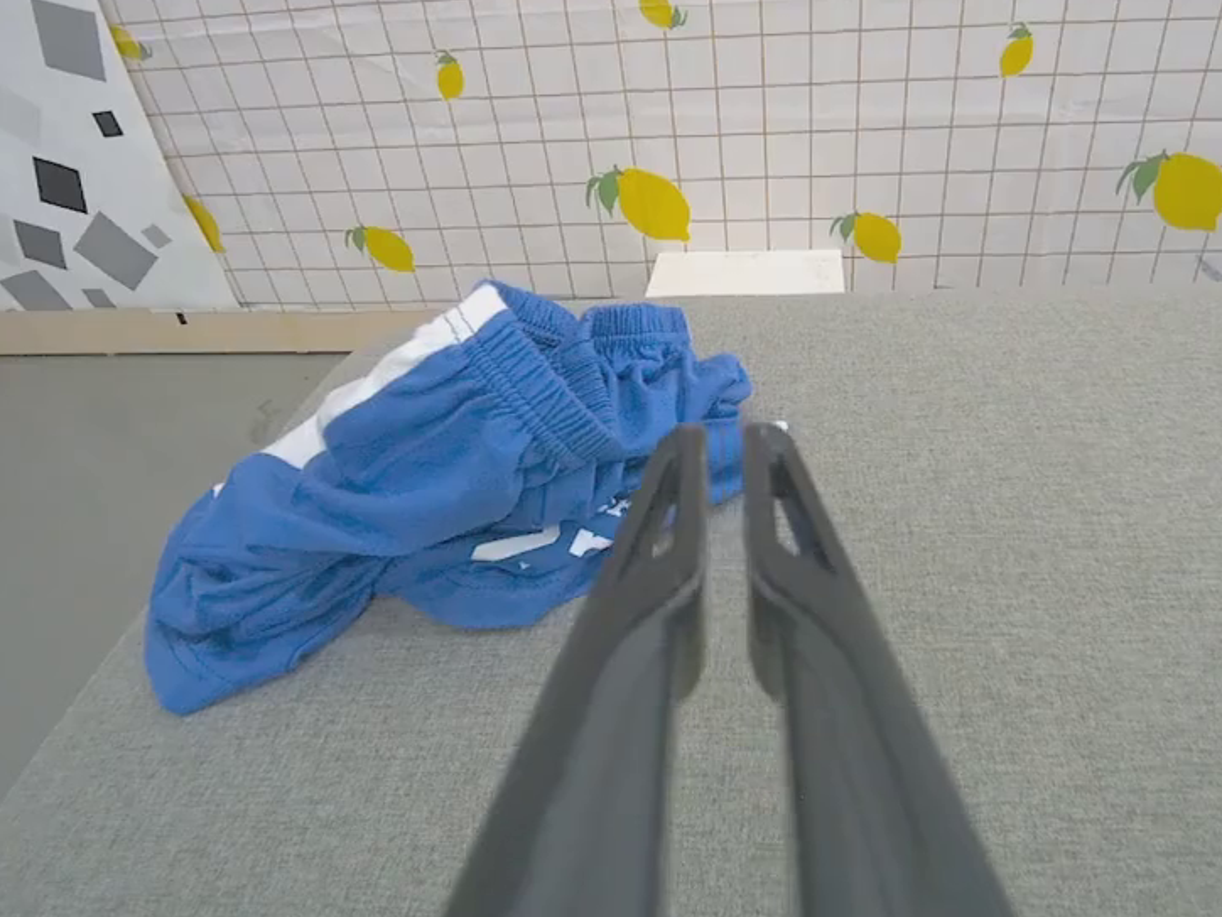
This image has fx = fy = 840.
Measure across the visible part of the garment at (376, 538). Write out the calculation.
Actual span ≈ 22.7 cm
Opposite edges: (153, 683), (689, 337)
Span in the image = √((689 − 153)² + (683 − 337)²) = 638 px
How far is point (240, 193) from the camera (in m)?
1.013
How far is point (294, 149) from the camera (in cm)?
97.2
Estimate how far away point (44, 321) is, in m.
1.173
